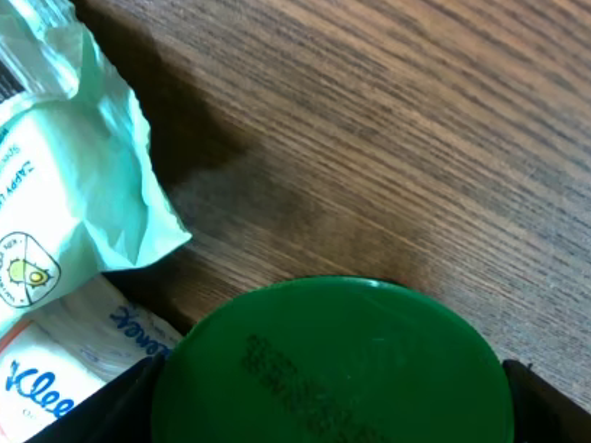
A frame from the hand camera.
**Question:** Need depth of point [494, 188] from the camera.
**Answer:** 0.103 m

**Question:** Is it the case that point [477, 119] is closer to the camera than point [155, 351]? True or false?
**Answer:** true

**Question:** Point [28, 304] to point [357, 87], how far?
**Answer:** 0.073 m

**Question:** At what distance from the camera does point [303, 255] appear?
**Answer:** 0.118 m

